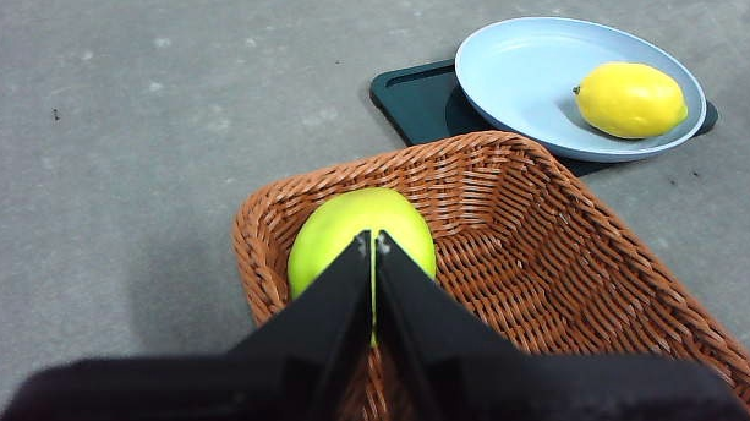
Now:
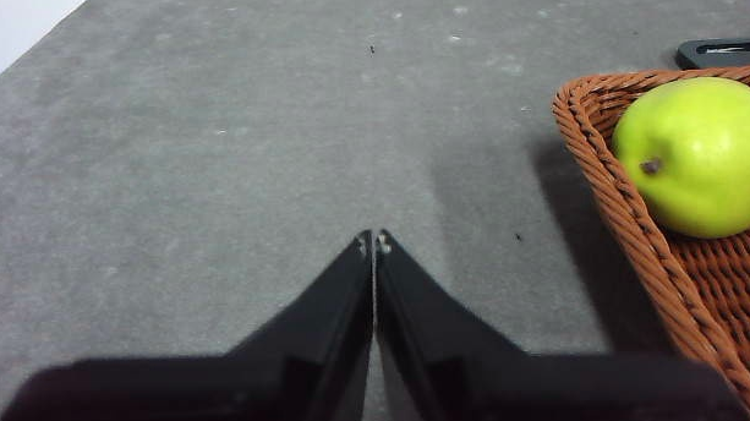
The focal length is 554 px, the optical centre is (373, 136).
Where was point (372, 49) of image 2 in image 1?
[56, 114]
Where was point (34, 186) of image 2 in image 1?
out of view
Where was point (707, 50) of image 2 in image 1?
[395, 83]
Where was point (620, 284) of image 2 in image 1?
hidden
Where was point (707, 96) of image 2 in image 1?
[358, 229]
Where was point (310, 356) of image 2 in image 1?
on the gripper
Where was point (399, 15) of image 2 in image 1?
[89, 55]
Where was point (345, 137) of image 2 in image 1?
[23, 262]
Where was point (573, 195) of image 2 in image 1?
hidden
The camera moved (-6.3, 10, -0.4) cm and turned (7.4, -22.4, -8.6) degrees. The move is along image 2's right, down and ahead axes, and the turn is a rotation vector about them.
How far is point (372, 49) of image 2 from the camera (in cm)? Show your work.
Same point in image 1: (56, 114)
Lens distortion: small
With the camera's turn undone = (56, 114) rotated by (-7.4, 22.4, 8.6) degrees = (302, 158)
Shift in y = 158 − 49 = 109 px
Pixels from centre = 158 − 136 = 22 px
Depth = (focal length × move down − pixels from centre × move ahead) / shift = (554 × 10 − 22 × (-0.4)) / 109 = (5540 − (-8.8)) / 109 = 5548.8 / 109 = 50.9 cm
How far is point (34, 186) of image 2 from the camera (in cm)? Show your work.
Same point in image 1: out of view, so can't triangulate
Depth by eye ≈ 36.3 cm
